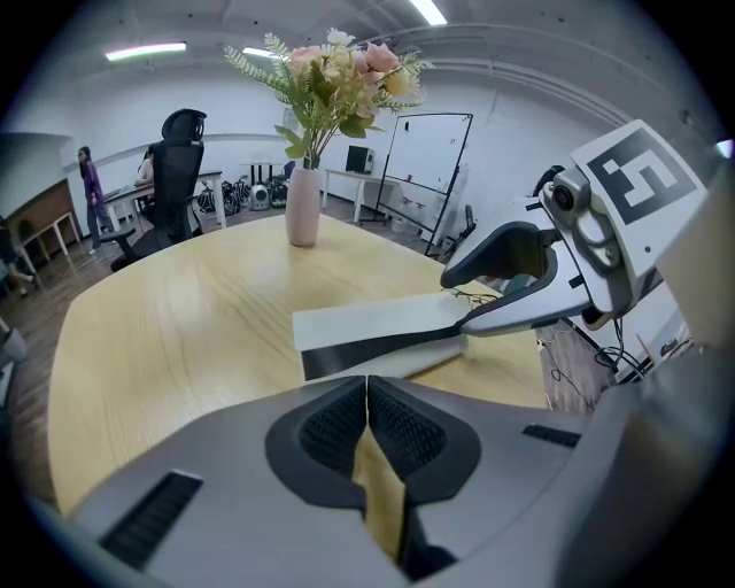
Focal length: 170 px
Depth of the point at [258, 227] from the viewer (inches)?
It's about 13.0 in away.

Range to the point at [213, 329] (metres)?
Somewhere near 0.139 m.

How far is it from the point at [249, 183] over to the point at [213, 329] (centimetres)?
It's about 475.3 cm.

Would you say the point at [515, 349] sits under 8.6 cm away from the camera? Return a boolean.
false

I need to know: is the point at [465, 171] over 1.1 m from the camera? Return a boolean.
true

